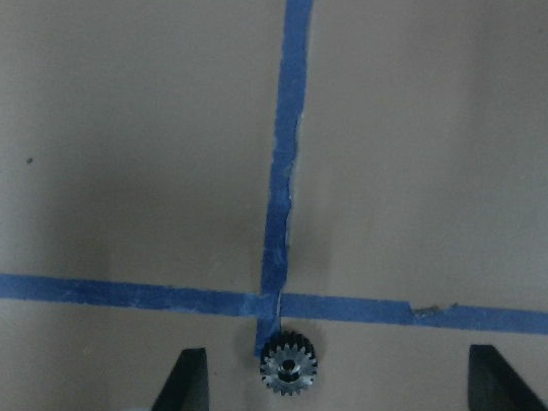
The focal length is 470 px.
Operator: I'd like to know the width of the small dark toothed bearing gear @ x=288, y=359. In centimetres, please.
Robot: around 2.1 centimetres
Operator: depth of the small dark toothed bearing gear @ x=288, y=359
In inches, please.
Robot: around 7.1 inches
